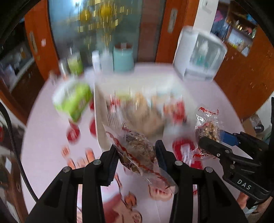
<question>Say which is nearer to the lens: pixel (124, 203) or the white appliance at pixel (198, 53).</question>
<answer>pixel (124, 203)</answer>
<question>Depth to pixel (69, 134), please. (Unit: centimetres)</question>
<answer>approximately 30.9 centimetres</answer>
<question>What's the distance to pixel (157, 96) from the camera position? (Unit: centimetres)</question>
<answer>approximately 34.5 centimetres</answer>
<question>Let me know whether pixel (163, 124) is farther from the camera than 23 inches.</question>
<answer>no</answer>
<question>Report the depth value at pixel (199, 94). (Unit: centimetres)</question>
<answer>approximately 46.5 centimetres</answer>
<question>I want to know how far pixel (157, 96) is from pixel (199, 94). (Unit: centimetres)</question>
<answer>approximately 28.8 centimetres</answer>
